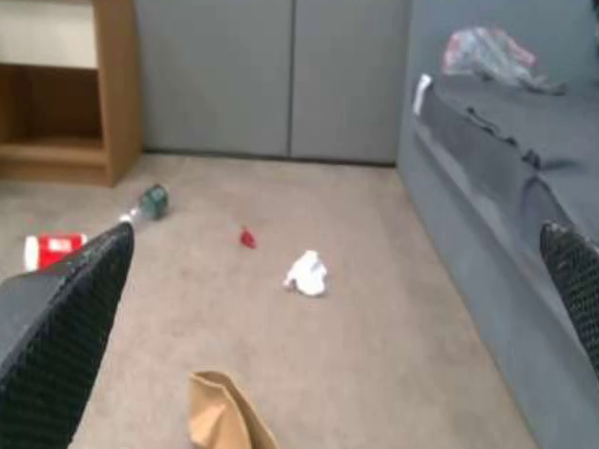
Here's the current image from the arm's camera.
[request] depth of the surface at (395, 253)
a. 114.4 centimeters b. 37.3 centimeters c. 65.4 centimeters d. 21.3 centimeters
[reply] a. 114.4 centimeters
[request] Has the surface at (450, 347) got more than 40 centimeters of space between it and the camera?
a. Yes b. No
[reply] a. Yes
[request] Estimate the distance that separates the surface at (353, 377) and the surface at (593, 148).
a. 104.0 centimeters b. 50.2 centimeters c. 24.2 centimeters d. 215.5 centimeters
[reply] b. 50.2 centimeters
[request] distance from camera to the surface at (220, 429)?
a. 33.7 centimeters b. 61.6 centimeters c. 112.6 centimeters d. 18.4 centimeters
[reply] b. 61.6 centimeters
